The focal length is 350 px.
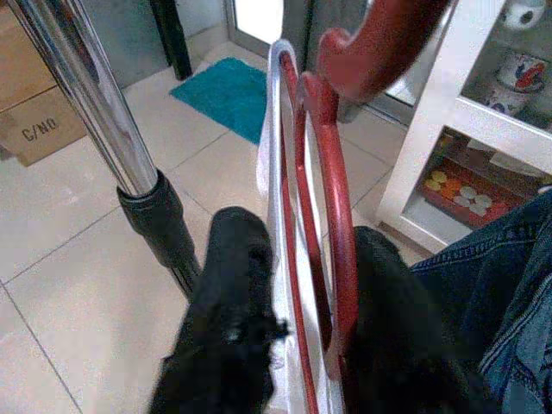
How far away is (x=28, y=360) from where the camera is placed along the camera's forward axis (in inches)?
31.97

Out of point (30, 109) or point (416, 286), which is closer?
point (416, 286)

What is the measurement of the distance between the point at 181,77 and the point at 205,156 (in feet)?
1.483

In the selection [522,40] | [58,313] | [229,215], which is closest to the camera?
[229,215]

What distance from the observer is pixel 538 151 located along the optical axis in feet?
1.956

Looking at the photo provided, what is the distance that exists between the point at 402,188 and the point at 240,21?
1.091 metres

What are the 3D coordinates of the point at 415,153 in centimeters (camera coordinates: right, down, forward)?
(30.2, -10.8, 76.0)

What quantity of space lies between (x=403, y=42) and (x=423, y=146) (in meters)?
0.739

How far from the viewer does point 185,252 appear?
0.759ft

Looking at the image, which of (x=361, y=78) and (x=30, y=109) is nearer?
(x=361, y=78)

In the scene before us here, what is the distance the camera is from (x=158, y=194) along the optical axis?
0.618 ft

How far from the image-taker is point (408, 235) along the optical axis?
0.942 m

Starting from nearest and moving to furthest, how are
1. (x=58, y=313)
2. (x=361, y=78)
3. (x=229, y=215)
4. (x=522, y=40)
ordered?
(x=361, y=78)
(x=229, y=215)
(x=522, y=40)
(x=58, y=313)

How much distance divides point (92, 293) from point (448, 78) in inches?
37.09

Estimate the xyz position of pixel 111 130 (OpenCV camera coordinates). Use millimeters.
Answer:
(-69, -30, 145)

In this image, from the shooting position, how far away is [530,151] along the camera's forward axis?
0.604m

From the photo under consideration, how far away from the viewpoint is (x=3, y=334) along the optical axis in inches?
33.52

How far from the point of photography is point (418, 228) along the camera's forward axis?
908mm

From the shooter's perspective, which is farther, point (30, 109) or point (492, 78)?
point (30, 109)

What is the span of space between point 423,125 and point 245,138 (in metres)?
0.656

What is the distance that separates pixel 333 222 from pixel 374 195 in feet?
3.418

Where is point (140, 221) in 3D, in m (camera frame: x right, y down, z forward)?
(-0.075, 0.010, 0.192)

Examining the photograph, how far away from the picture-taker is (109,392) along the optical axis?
2.520 ft
